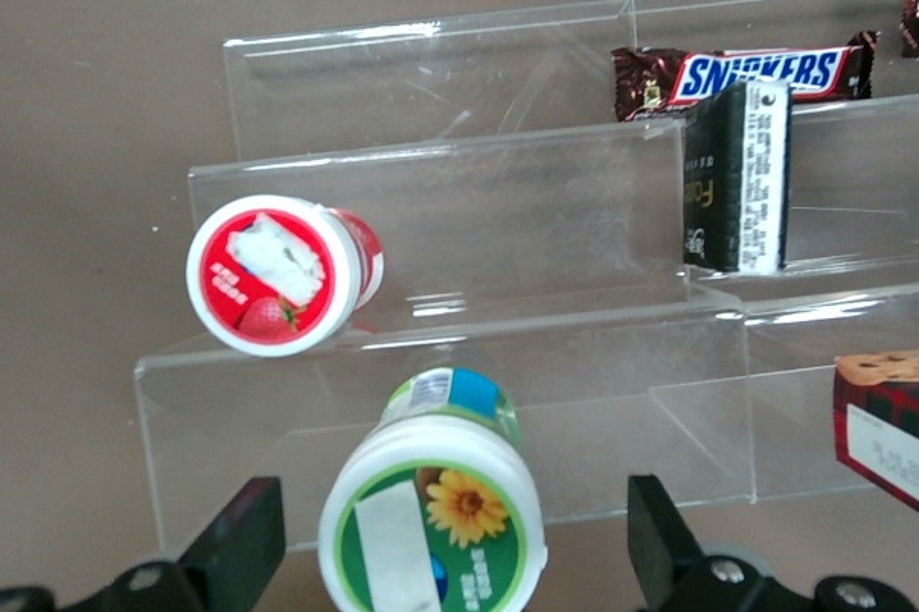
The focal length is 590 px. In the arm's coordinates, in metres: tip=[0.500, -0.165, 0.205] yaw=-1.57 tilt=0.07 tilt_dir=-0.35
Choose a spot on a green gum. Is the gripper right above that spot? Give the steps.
Green gum: pixel (435, 547)
Where the gripper would land: (458, 483)
Gap right in the picture ≈ -0.004 m
Gap up in the picture ≈ -0.007 m
Picture right, in the arm's axes = (cos(yaw), sin(yaw)) = (cos(-1.57), sin(-1.57)) = (0.001, -1.000)
Picture up, in the arm's axes = (-sin(yaw), cos(yaw)) = (1.000, 0.001)
Move = gap right × picture right + gap up × picture up = -0.004 × (0.001, -1.000) + (-0.007) × (1.000, 0.001) = (-0.007, 0.004) m
Goal = tip + move = (0.500, -0.165) + (-0.007, 0.004) = (0.493, -0.161) m
Length of the move = √((-0.007)² + 0.004²) = 0.008 m
Lined up (within 0.02 m)? 0.008 < 0.02, so yes
